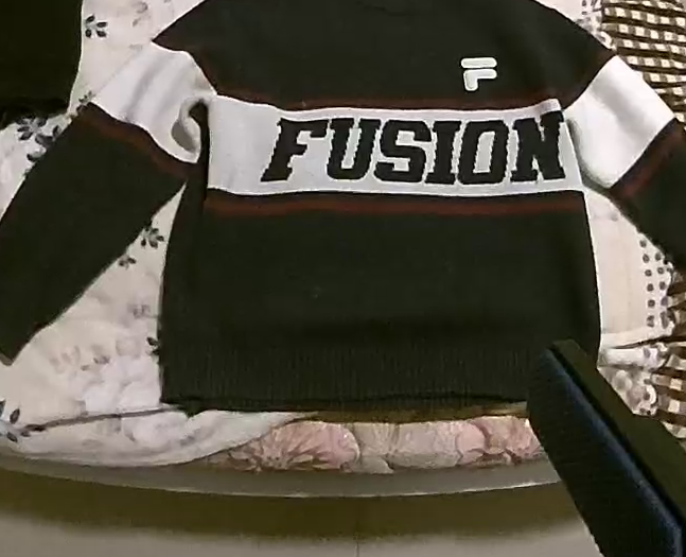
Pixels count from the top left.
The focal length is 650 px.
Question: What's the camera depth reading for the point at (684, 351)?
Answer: 54.1 cm

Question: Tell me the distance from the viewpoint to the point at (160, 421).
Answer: 62.0 cm

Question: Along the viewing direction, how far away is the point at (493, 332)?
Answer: 58.4 cm

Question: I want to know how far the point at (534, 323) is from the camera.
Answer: 57.7 cm

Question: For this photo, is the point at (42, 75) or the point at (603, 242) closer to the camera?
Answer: the point at (603, 242)

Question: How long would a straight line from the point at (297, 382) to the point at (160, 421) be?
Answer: 14.5 cm

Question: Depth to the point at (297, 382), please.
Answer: 59.5 cm

